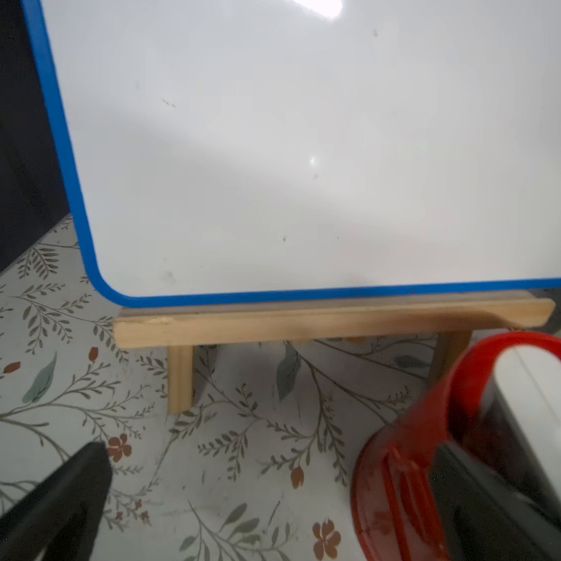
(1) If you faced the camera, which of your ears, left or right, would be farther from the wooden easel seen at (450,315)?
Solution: right
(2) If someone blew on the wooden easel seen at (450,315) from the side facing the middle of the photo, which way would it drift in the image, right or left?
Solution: right
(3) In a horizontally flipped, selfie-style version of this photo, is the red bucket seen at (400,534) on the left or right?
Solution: left
